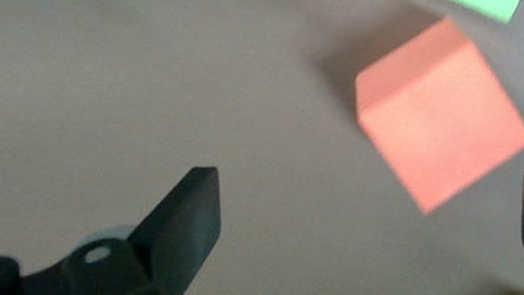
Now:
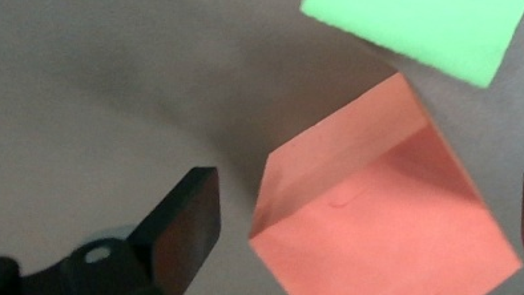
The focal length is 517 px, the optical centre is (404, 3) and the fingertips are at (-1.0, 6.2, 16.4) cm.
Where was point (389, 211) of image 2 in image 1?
[444, 108]
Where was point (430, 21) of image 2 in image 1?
out of view
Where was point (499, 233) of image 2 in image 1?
[518, 118]
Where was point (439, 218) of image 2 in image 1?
[478, 111]
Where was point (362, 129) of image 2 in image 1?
[425, 55]
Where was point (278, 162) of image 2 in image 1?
[366, 80]
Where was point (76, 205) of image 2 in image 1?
[226, 112]
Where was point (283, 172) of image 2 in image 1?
[373, 83]
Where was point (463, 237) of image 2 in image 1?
[494, 122]
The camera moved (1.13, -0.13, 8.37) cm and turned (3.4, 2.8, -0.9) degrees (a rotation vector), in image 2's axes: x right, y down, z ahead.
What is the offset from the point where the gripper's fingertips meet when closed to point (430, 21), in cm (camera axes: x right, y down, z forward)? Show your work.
Match in image 1: out of view, so can't triangulate
Depth by eye ≈ 14.7 cm
Right of the camera = (x − centre x) × depth / focal length = (430 − 404) × 14.7 / 517 = 0.7 cm
Down from the camera = (y − centre y) × depth / focal length = (21 − 3) × 14.7 / 517 = 0.5 cm
From the fingertips = (right, down, depth) − fingertips = (0.7, 0.5, 14.7) − (-1.0, 6.2, 16.4) = (1.7, -5.7, -1.7) cm
Between the fingers? no
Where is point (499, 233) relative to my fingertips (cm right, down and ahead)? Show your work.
Match in image 1: (518, 118)
Lens distortion: small
With the camera's turn undone = (518, 118) rotated by (-3.4, -2.8, 0.9) degrees = (491, 151)
Parallax in y = 151 − 233 = -82 px
Pixels from centre = 151 − 3 = 148 px
Depth = (focal length × move down − pixels from centre × move ahead) / parallax = (517 × (-0.13) − 148 × 8.37) / (-82) = (-67.21 − 1238.76) / (-82) = -1305.97 / (-82) = 15.9 cm
Right of the camera = (x − centre x) × depth / focal length = (499 − 404) × 15.9 / 517 = 2.9 cm
Down from the camera = (y − centre y) × depth / focal length = (233 − 3) × 15.9 / 517 = 7.1 cm
From the fingertips = (right, down, depth) − fingertips = (2.9, 7.1, 15.9) − (-1.0, 6.2, 16.4) = (3.9, 0.9, -0.5) cm
Between the fingers? maybe
